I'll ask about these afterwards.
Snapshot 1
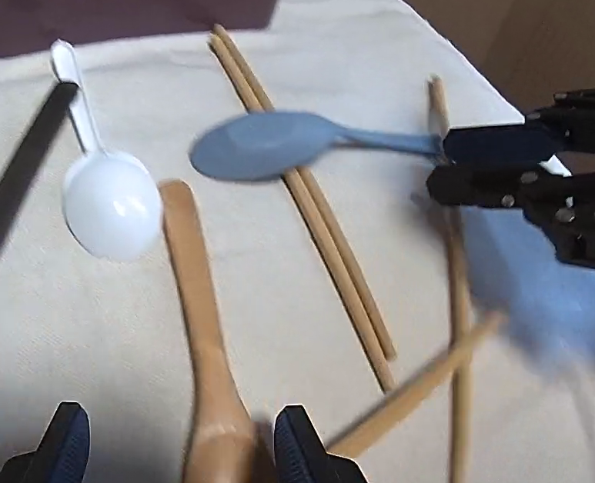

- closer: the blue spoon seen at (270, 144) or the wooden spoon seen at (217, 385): The wooden spoon
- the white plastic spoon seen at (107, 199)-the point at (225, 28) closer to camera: The white plastic spoon seen at (107, 199)
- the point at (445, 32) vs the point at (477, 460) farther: The point at (445, 32)
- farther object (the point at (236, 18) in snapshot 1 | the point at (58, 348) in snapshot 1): The point at (236, 18) in snapshot 1
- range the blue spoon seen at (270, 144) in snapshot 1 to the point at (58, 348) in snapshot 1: 109 millimeters
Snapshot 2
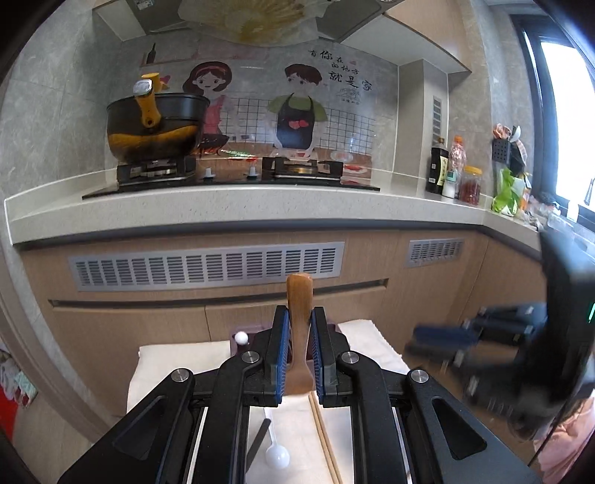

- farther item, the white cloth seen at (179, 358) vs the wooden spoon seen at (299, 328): The white cloth
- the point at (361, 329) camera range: 525 millimeters
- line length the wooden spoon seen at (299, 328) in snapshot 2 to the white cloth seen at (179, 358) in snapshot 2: 415 millimeters
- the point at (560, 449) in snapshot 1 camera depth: 162 millimeters
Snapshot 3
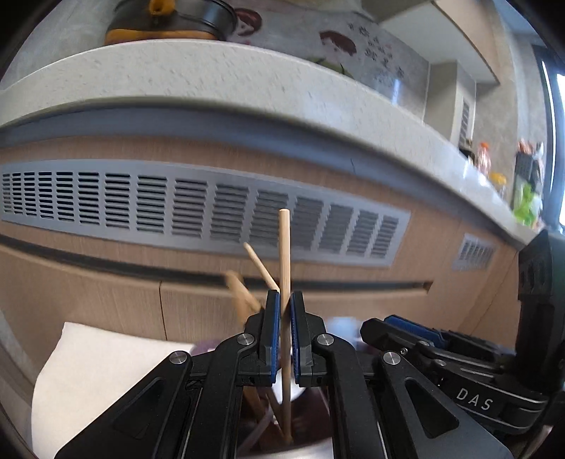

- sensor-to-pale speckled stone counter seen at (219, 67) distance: 117 millimeters
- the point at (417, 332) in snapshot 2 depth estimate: 161 millimeters
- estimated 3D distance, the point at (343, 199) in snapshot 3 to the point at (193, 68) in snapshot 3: 183 millimeters
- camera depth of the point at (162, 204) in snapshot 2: 310 millimeters
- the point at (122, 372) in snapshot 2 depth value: 420 millimeters
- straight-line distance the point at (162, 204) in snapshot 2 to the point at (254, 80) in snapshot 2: 749 millimeters
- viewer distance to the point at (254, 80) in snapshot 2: 728 millimeters
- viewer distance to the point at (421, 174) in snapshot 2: 909 millimeters
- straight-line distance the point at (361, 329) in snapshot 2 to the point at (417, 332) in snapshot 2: 388 millimeters
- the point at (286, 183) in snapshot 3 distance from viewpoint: 192 millimeters
